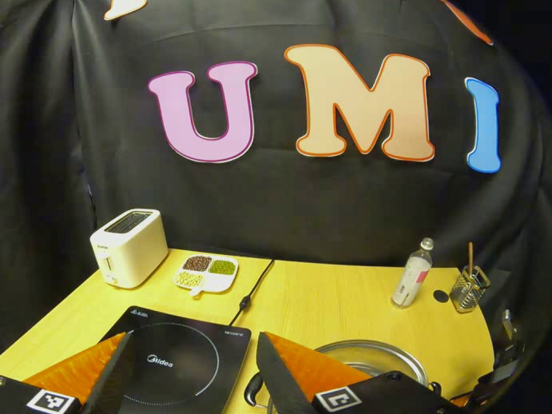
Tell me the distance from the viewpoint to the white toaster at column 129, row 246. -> 52.5 cm
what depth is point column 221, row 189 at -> 65.2 cm
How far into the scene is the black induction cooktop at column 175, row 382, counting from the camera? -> 27.5 cm
